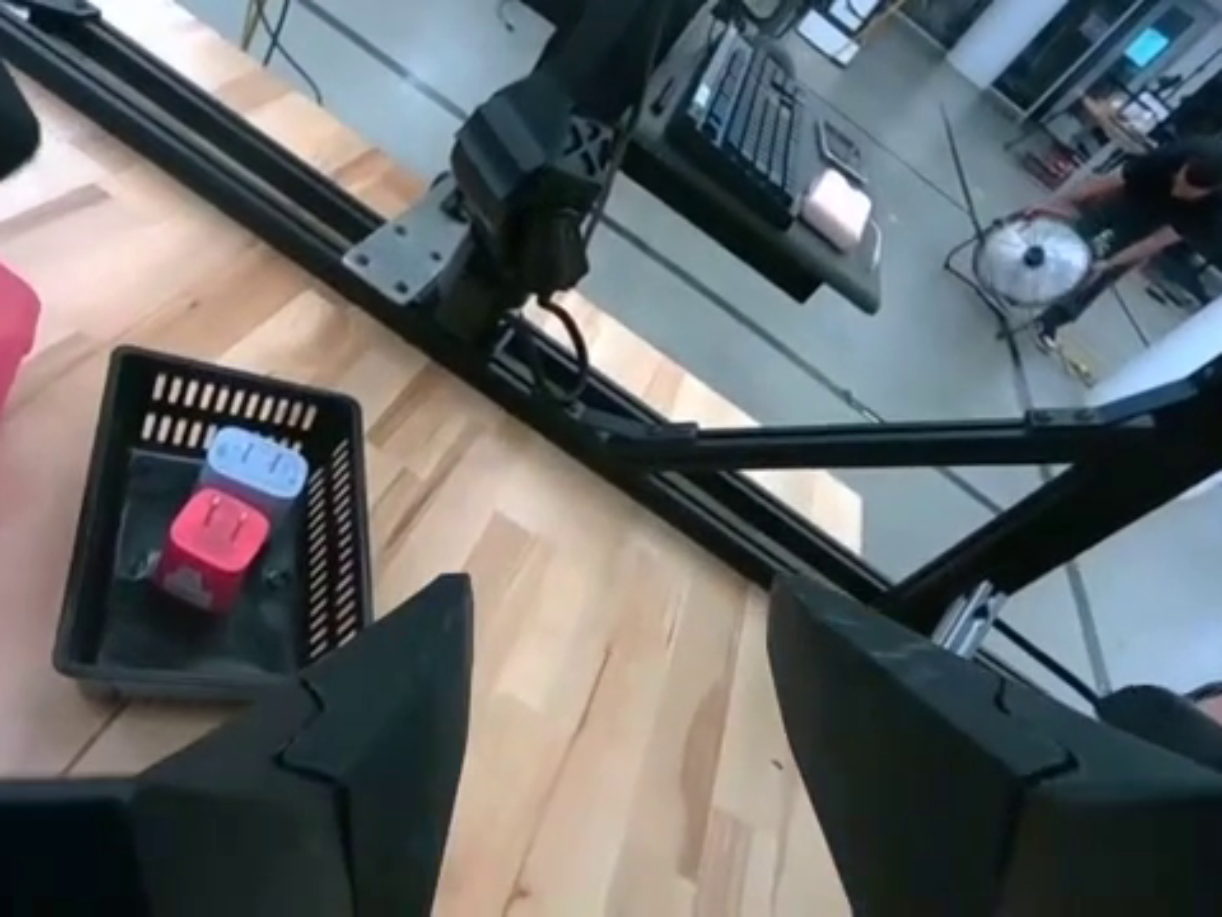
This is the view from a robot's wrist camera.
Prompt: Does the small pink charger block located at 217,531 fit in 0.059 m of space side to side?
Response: yes

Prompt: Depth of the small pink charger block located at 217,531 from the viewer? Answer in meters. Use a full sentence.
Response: Looking through the camera, the small pink charger block located at 217,531 is about 0.342 m away.

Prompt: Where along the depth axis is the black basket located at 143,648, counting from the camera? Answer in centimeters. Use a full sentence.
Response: The estimated depth of the black basket located at 143,648 from the camera is 33.7 cm.

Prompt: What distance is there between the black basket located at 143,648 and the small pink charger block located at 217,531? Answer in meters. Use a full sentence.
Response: The segment joining the black basket located at 143,648 and the small pink charger block located at 217,531 has a length of 0.056 m.

